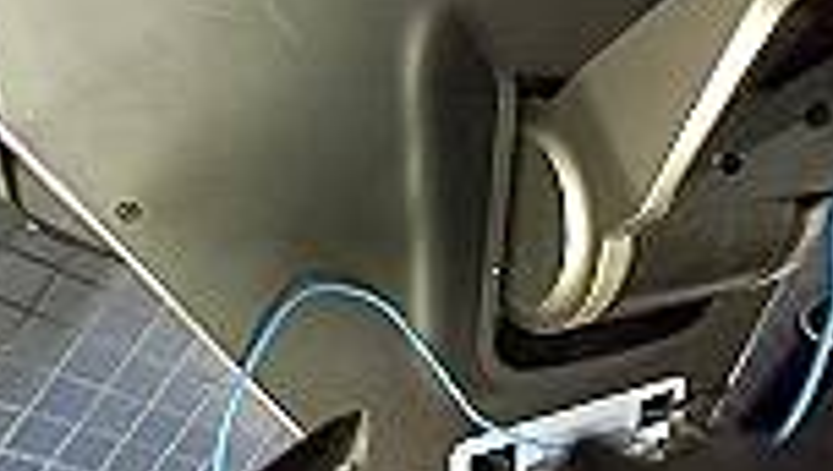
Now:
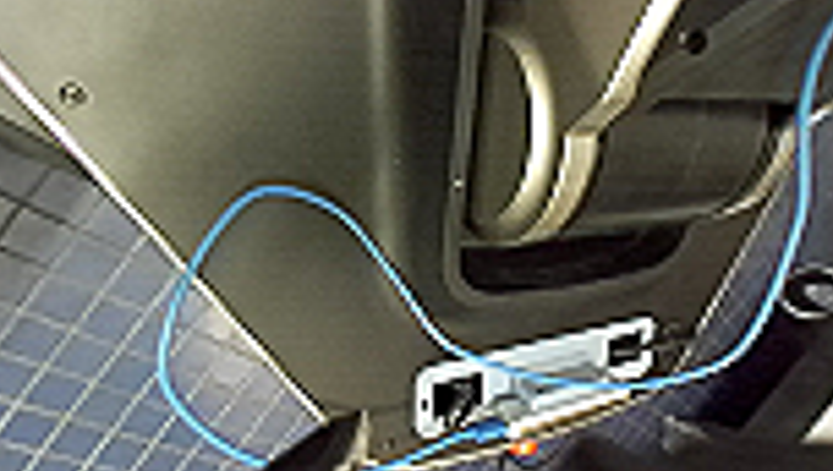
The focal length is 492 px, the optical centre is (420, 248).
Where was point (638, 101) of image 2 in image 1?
[671, 214]
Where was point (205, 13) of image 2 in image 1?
[252, 127]
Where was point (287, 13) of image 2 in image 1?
[328, 120]
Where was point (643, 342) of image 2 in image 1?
[675, 400]
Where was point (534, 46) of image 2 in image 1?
[567, 150]
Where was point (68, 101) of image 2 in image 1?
[124, 217]
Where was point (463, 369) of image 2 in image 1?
[496, 440]
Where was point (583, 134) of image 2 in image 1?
[621, 237]
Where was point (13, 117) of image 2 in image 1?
[68, 228]
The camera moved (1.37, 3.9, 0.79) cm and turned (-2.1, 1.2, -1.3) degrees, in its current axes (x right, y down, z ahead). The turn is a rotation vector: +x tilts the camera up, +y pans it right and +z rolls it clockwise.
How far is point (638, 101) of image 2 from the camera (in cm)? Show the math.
Same point in image 1: (671, 214)
Lens distortion: small
With the camera's turn undone = (671, 214) rotated by (2.1, -1.2, 1.3) degrees = (660, 202)
Parallax in y = 202 - 101 = 101 px
Pixels from centre = 202 - 248 = -46 px
Depth = (focal length * move down - pixels from centre * move ahead) / parallax = (492 * 3.9 - (-46) * 0.79) / 101 = (1918.8 - (-36.34)) / 101 = 1955.14 / 101 = 19.4 cm
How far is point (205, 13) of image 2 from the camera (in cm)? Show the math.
Same point in image 1: (252, 127)
Lens distortion: small
With the camera's turn undone = (252, 127) rotated by (2.1, -1.2, 1.3) degrees = (242, 103)
Parallax in y = 103 - 13 = 90 px
Pixels from centre = 103 - 248 = -145 px
Depth = (focal length * move down - pixels from centre * move ahead) / parallax = (492 * 3.9 - (-145) * 0.79) / 90 = (1918.8 - (-114.55)) / 90 = 2033.35 / 90 = 22.6 cm
